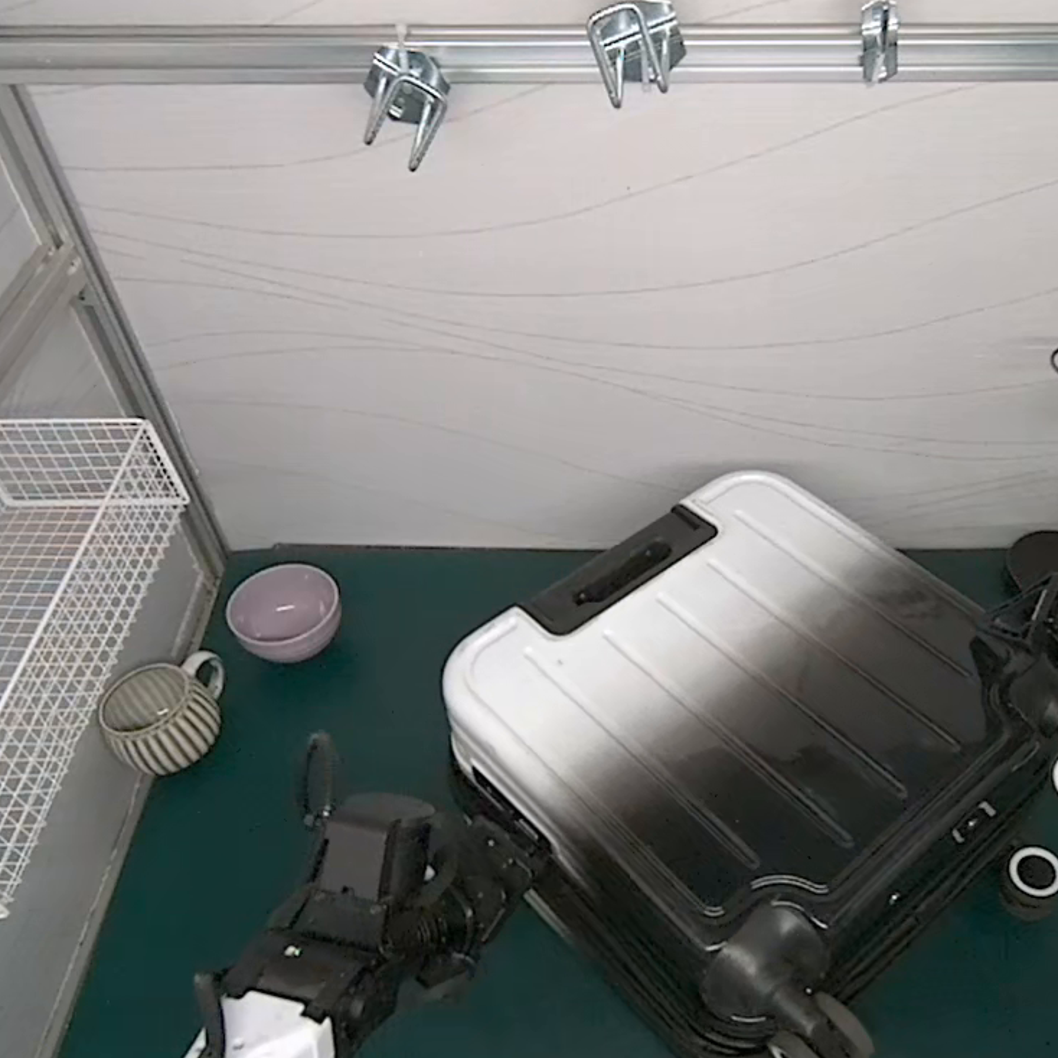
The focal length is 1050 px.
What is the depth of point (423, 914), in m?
0.715
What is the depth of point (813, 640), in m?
0.865
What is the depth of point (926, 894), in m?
0.824
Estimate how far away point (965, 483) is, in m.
1.224
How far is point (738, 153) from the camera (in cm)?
92.4
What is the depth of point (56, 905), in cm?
94.6
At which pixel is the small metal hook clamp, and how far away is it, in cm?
(879, 55), 79.6 cm
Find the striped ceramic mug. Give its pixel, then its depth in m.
(154, 714), 1.068 m
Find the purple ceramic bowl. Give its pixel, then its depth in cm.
(283, 611), 114.6 cm
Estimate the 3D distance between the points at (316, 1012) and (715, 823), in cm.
29.8
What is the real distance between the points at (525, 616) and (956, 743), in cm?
36.4
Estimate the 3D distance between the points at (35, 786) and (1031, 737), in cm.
68.1
